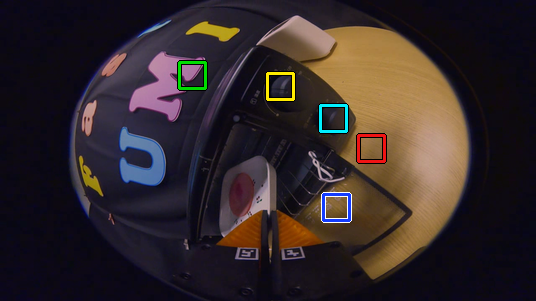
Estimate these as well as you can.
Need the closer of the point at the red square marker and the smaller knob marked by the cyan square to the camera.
smaller knob marked by the cyan square
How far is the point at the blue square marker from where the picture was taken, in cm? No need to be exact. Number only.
18
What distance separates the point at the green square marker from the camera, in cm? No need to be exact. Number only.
44
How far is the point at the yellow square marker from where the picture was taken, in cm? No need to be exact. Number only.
9
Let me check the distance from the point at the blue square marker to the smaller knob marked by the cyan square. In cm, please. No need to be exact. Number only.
15
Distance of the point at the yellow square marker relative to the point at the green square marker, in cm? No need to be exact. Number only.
62
